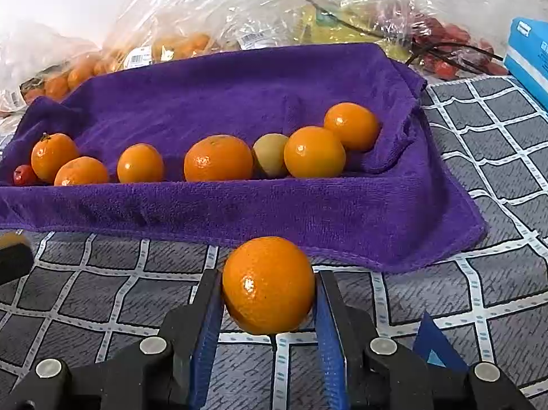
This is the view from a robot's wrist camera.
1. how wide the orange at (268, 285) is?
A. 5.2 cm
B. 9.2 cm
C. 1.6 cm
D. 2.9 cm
D.
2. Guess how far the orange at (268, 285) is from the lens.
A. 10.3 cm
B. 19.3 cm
A.
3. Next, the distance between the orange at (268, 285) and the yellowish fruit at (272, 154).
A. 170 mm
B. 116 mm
B.
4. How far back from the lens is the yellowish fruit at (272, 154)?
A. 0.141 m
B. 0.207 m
B.
